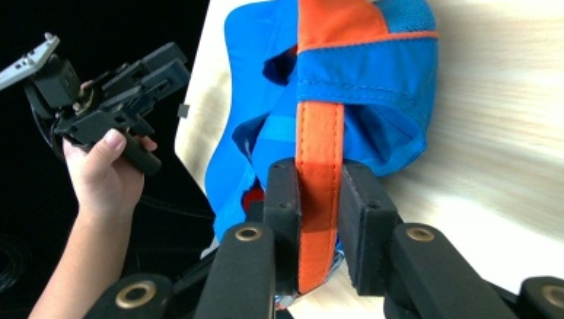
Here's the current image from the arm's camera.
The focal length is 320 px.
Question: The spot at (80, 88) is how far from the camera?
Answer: 0.317 m

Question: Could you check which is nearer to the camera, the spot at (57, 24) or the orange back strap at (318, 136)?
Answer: The orange back strap at (318, 136)

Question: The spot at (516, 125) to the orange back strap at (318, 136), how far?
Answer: 0.078 m

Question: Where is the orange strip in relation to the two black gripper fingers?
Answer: The orange strip is between the two black gripper fingers.

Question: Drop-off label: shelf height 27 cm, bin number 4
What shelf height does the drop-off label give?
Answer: 27 cm

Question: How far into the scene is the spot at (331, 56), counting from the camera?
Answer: 0.095 m

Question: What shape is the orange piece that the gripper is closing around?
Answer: It is a long, narrow, flat strip.

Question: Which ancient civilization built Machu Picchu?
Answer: The Inca

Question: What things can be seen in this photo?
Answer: There is a blue and orange fabric item, a black gripper, a person's hand and arm, a black handheld device and a pale wood-look surface.

